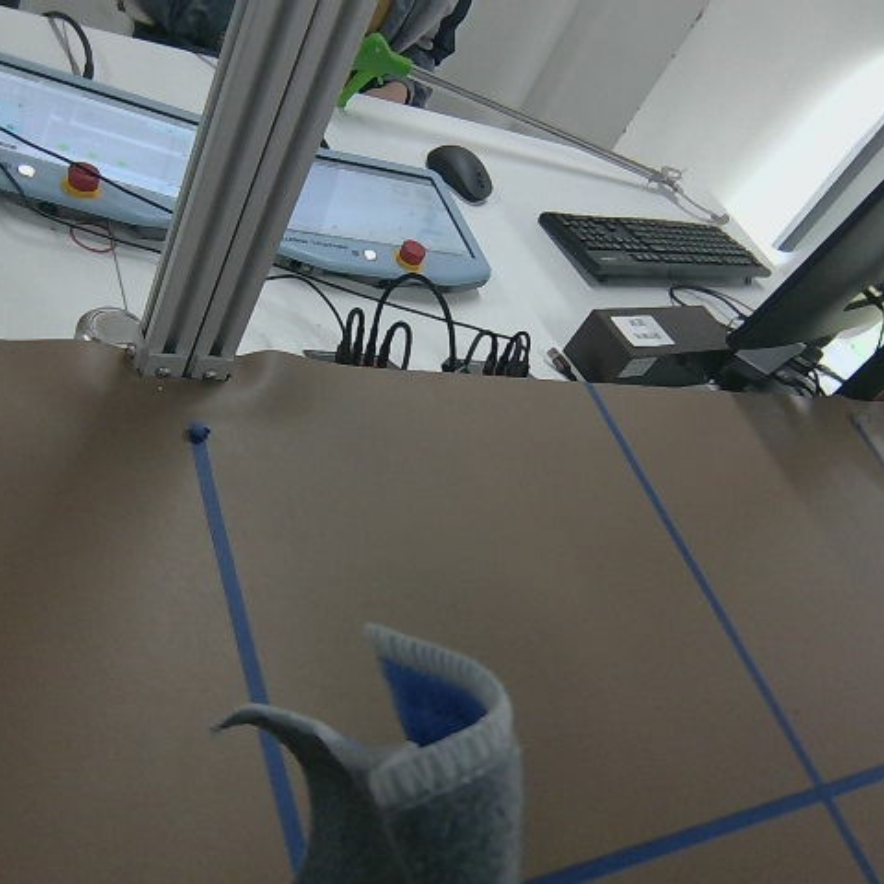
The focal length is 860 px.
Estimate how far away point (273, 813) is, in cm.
43.7
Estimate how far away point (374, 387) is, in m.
0.692
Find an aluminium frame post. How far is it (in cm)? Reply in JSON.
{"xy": [288, 54], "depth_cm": 44.2}
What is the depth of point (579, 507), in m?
0.702
